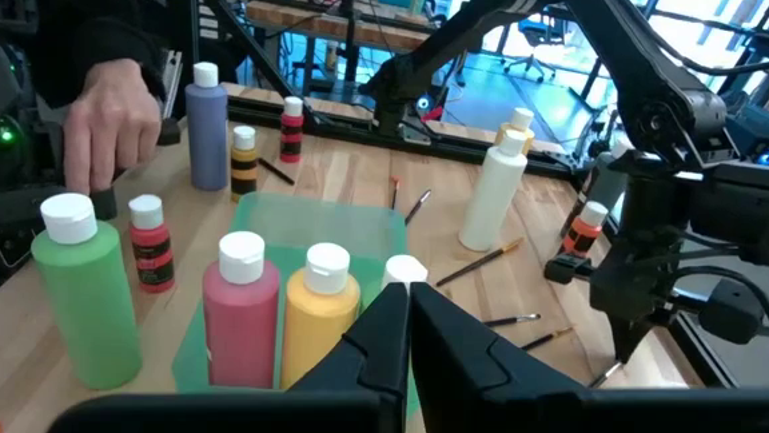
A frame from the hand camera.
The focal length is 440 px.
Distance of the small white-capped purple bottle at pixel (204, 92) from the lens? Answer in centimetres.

52.2 centimetres.

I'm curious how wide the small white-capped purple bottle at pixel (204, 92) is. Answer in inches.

1.8 inches.

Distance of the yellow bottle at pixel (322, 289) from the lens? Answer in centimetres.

27.4 centimetres.

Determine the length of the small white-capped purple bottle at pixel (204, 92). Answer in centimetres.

16.3 centimetres.

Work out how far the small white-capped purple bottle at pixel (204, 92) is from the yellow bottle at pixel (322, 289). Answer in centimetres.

36.4 centimetres.

